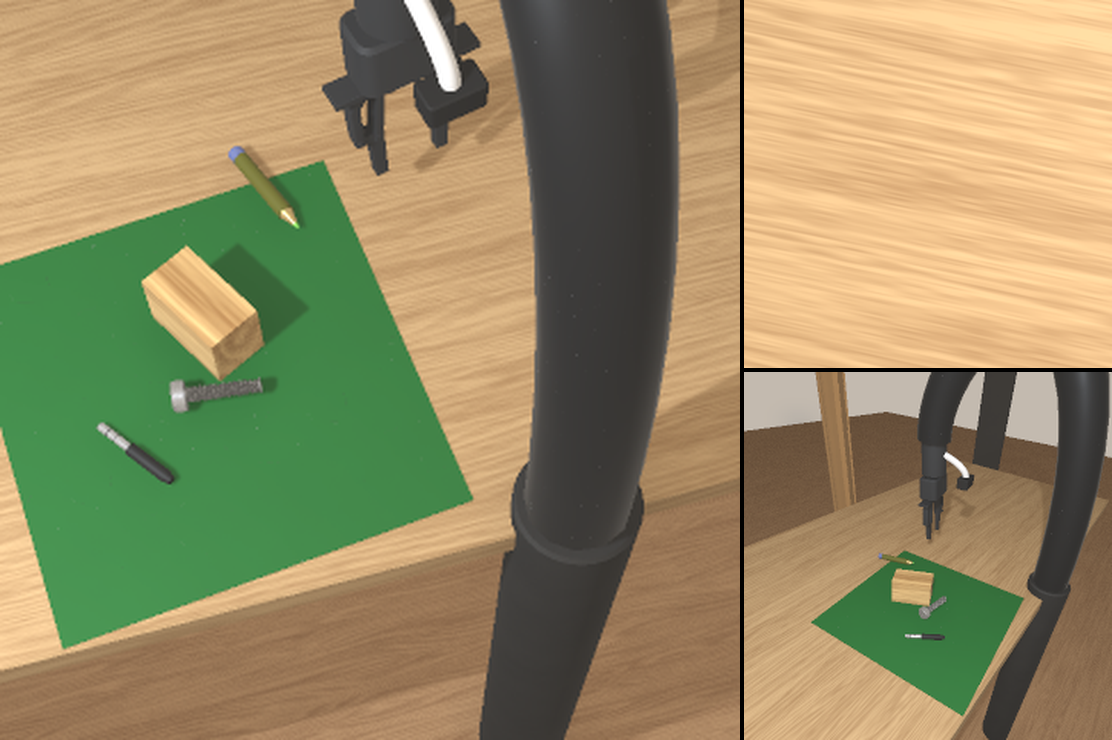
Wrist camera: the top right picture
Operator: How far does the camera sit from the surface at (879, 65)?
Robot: 19.1 centimetres.
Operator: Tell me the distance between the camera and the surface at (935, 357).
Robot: 18.0 centimetres.
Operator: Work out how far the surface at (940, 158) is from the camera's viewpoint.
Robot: 18.4 centimetres.
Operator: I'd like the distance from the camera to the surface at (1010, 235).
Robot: 17.8 centimetres.
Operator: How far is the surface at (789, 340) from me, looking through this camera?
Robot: 19.0 centimetres.
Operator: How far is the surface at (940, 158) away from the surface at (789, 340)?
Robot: 7.7 centimetres.
